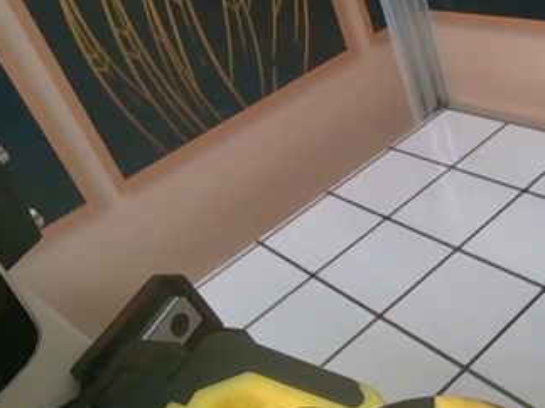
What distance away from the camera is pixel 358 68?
82.5 centimetres

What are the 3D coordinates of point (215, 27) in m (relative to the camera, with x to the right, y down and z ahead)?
(-0.059, -0.186, 0.717)

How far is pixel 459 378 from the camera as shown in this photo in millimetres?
482

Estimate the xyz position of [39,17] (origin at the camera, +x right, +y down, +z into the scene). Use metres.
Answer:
(-0.207, -0.168, 0.631)

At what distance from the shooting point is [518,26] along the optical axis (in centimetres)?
70.1

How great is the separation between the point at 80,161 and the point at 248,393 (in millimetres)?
583

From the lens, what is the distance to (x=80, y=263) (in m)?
0.71

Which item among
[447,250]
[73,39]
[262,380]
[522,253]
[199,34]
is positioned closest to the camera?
[262,380]

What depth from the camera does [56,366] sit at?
6.33 inches

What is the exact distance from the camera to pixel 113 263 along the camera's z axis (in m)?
0.73

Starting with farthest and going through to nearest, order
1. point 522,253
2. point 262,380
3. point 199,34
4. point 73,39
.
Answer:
point 199,34, point 73,39, point 522,253, point 262,380

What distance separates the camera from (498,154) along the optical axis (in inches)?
27.56

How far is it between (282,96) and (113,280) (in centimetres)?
27.6

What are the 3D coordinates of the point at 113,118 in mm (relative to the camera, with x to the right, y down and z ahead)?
(-155, -85, 690)

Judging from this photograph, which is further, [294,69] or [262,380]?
[294,69]

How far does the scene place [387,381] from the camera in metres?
0.51

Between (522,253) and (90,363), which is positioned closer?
(90,363)

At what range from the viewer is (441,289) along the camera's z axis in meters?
0.56

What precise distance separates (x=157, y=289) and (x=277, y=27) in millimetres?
618

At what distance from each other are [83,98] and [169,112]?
8.8 centimetres

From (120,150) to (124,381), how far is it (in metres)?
0.58

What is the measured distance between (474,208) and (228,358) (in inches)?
21.16

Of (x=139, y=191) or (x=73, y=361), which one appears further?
(x=139, y=191)
